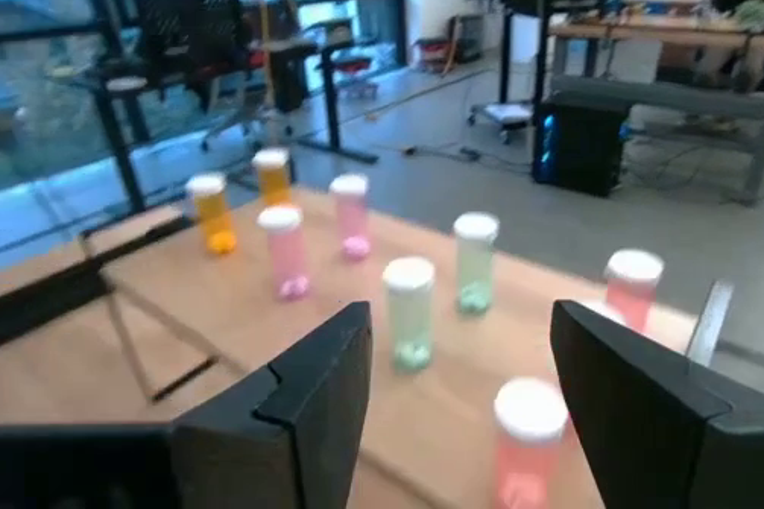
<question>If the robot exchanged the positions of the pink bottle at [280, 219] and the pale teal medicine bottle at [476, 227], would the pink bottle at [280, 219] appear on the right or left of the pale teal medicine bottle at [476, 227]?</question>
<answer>right</answer>
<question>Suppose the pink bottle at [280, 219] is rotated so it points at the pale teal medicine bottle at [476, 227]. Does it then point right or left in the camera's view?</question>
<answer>right</answer>
